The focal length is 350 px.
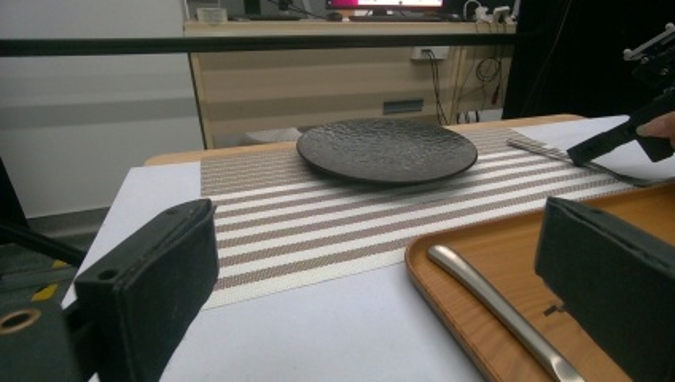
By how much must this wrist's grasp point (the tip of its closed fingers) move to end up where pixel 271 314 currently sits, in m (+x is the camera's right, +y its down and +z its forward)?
(-0.050, 0.067, 0.092)

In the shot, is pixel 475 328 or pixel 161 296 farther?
pixel 475 328

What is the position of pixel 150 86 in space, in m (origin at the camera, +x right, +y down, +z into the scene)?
(-0.671, -0.370, 1.224)

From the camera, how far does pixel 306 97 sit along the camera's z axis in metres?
1.474

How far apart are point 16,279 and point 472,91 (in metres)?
1.978

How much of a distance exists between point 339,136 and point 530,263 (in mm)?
272

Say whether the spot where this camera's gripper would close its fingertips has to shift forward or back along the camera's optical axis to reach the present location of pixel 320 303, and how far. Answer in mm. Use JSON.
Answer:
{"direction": "forward", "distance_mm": 100}

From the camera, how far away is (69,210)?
4.338 ft

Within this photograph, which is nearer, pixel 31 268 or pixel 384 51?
pixel 31 268

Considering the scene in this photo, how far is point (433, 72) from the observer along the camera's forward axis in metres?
1.603

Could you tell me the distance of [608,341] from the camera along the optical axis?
7.2cm

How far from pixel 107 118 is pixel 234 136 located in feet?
1.482

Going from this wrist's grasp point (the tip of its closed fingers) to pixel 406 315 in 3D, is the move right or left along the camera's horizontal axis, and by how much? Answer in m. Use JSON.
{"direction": "right", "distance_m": 0.031}

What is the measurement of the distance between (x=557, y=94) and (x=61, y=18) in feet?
5.985

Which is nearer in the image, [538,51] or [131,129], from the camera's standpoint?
[131,129]

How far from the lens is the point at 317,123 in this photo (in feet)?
5.074

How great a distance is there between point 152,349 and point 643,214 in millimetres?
393

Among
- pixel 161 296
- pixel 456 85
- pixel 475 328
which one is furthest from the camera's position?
pixel 456 85

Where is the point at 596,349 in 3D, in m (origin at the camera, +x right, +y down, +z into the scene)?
(0.136, 0.084, 0.181)

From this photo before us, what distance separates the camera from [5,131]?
1.134 meters

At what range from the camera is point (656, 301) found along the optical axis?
0.201 ft

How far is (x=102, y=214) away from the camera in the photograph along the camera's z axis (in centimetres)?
135.7

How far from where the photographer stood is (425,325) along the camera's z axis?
0.657ft

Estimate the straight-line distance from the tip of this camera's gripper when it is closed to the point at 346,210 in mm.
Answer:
199

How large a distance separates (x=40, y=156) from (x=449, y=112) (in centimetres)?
171.2

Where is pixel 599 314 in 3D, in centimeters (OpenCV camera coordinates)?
(5.6, 2.7, 7.3)

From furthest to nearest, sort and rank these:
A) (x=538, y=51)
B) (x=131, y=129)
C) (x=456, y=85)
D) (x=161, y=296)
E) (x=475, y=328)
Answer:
(x=456, y=85), (x=538, y=51), (x=131, y=129), (x=475, y=328), (x=161, y=296)
